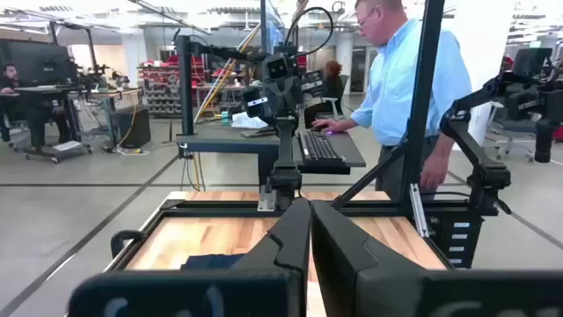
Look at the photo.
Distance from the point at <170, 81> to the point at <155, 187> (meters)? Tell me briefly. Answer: My estimate is 2.75 metres.
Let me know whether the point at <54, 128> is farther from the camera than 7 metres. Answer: no
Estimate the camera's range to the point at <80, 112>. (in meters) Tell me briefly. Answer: Close to 4.30 metres.
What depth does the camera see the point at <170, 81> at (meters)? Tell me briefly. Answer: About 5.06 metres from the camera.
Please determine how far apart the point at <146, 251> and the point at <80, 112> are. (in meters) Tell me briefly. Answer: About 4.64 metres, straight-line.
